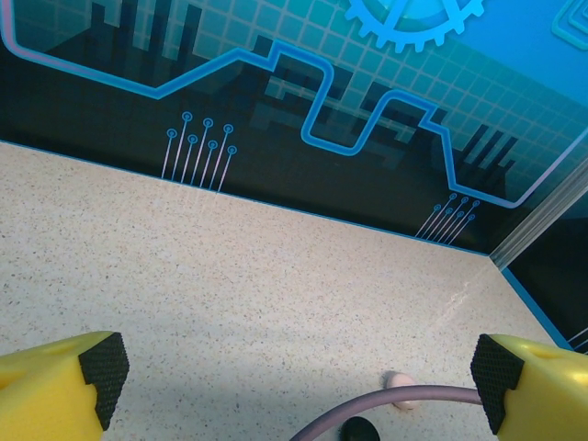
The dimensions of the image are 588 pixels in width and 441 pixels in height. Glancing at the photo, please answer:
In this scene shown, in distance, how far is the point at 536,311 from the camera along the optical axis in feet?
2.77

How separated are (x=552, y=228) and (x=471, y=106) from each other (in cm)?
42.7

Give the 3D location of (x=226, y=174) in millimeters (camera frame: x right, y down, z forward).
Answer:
(-133, -91, 709)

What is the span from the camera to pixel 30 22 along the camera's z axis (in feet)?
1.66

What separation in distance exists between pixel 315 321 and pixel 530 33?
61.8 centimetres

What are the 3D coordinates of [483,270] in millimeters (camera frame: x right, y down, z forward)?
(472, 126, 884)

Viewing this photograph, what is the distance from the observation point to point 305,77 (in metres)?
0.61

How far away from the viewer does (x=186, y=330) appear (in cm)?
45.2

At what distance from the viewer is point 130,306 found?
0.45m

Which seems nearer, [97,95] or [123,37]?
[123,37]

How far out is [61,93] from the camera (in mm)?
570

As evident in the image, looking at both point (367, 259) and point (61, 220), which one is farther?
point (367, 259)

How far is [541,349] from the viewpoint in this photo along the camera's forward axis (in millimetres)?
80

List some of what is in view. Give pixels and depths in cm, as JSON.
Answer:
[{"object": "back wall", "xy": [276, 138], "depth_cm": 67.7}]

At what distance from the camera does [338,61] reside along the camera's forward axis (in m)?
0.60

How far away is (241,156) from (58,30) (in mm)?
336

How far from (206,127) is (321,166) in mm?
238

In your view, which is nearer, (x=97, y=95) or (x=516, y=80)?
(x=97, y=95)
